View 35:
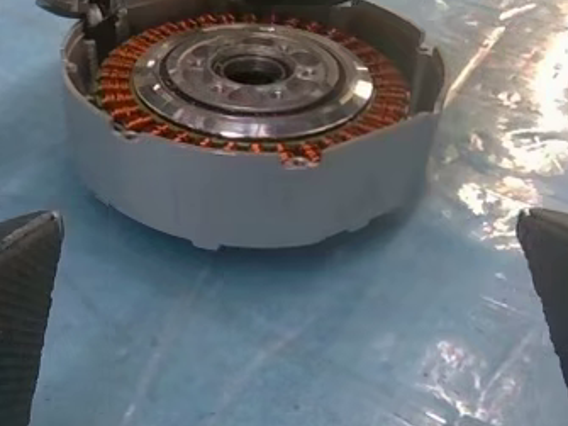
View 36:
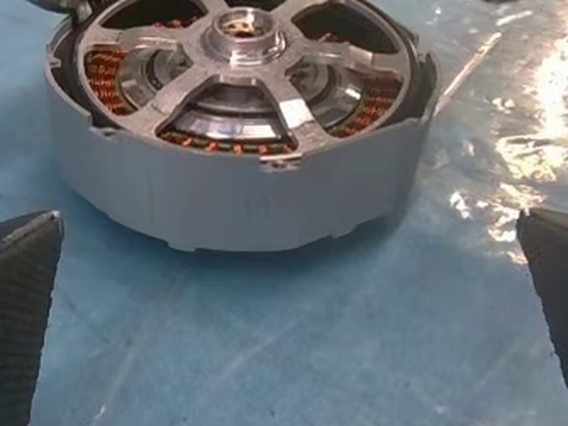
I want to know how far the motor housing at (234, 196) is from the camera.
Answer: 12.6 cm
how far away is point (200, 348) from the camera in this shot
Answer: 13.2 cm
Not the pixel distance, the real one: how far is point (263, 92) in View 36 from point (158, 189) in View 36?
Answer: 3.3 cm
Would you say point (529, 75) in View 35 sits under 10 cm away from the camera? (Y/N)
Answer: N
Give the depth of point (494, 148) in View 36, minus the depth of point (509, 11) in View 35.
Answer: -7.4 cm
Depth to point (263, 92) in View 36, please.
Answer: 14.3 cm
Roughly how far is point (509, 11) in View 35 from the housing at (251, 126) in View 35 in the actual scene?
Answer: 17.7 cm
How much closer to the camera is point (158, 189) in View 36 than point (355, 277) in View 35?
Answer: 2.6 cm
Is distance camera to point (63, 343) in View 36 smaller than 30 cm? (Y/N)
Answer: Y
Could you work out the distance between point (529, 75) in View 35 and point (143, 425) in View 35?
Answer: 18.1 cm
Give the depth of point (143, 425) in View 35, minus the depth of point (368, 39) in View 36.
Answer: -5.0 cm
